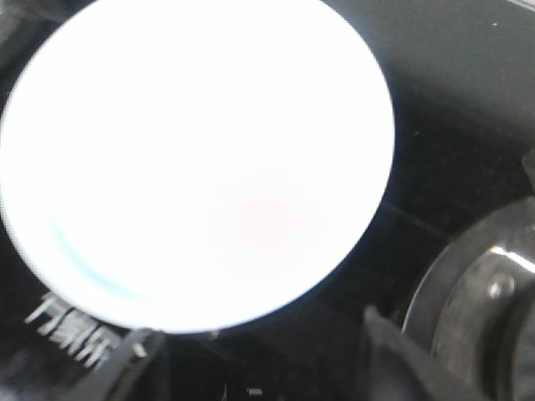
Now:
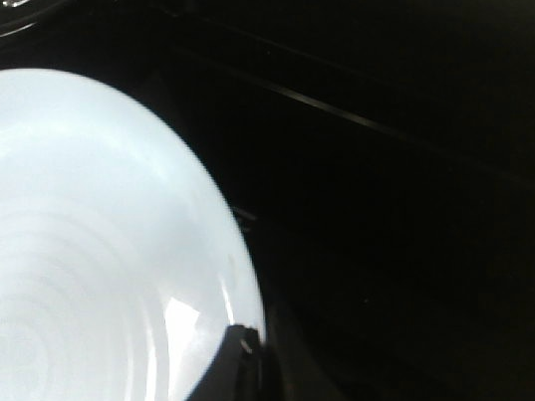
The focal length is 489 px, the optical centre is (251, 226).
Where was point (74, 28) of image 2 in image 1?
out of view
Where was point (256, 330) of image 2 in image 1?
on the gripper
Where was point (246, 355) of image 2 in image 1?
on the gripper
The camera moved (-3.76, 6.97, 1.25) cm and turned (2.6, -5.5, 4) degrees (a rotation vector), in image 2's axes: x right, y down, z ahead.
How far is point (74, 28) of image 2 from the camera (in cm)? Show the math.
Match in image 1: out of view, so can't triangulate
Depth by eye ≈ 27.5 cm
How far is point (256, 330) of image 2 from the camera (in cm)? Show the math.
Match in image 1: it moves with the camera, so can't triangulate
Depth by eye ≈ 10.7 cm
